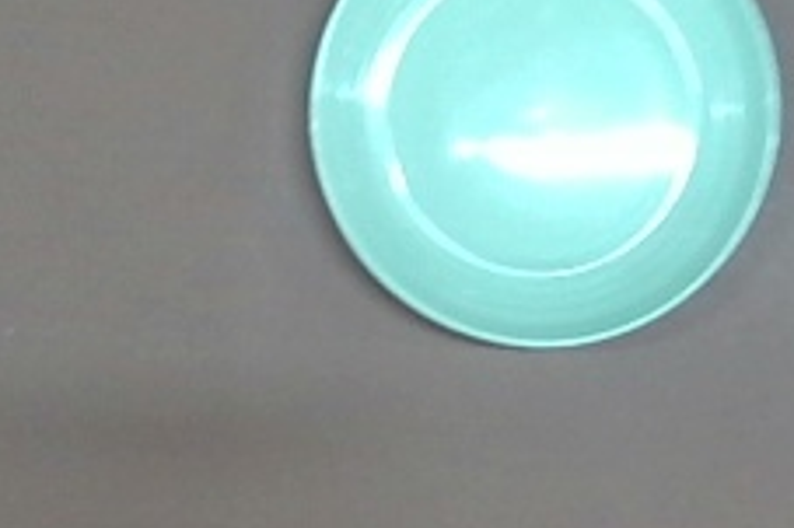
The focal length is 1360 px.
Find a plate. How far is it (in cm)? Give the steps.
Location: (547, 99)
Endpoints: (309, 111), (778, 111)
Size in pixels = 778 − 309 = 469 px
Physical size ≈ 19.9 cm
Depth = focal length × physical size / size in pixels = 1360 × 19.9 / 469 = 57.7 cm
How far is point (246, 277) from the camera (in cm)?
60.1
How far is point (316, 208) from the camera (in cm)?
59.9
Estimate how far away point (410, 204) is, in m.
0.593
